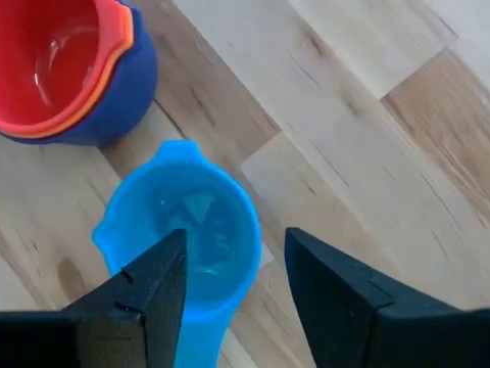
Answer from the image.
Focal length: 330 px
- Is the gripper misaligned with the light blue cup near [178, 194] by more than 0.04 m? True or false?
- false
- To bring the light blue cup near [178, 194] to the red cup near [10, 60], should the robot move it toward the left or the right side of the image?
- left
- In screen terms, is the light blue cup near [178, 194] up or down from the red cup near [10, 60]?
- down
